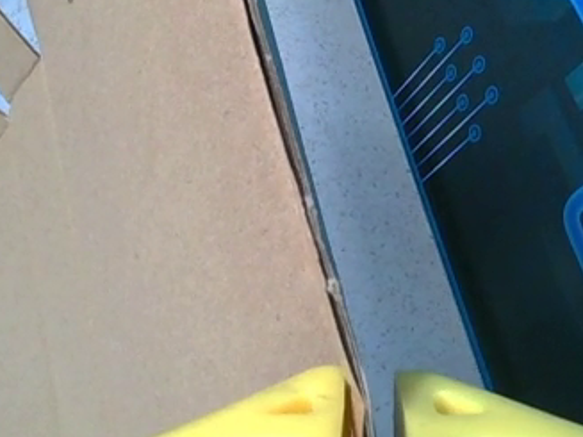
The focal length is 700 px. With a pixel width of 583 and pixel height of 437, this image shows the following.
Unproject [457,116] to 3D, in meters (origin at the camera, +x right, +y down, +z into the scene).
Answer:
(0.169, -0.103, 0.692)

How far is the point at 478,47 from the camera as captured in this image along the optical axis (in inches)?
25.88

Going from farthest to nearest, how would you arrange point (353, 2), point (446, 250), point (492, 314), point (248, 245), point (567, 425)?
point (353, 2)
point (446, 250)
point (492, 314)
point (248, 245)
point (567, 425)

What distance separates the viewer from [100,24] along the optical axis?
0.635ft

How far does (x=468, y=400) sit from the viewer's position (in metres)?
0.080

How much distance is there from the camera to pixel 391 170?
720 mm

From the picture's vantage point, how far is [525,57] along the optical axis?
604 mm

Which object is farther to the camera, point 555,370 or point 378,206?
point 378,206

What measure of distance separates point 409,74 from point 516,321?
0.973 feet

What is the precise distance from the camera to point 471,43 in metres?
0.668

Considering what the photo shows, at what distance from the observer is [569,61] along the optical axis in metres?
0.558

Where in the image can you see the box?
[97, 245]

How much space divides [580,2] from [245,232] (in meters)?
0.515

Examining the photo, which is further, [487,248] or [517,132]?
[487,248]

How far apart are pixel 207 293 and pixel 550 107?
1.667 ft

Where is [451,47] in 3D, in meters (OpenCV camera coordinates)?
(0.165, -0.176, 0.693)

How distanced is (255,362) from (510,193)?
0.542m

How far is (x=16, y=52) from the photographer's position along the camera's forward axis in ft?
0.948
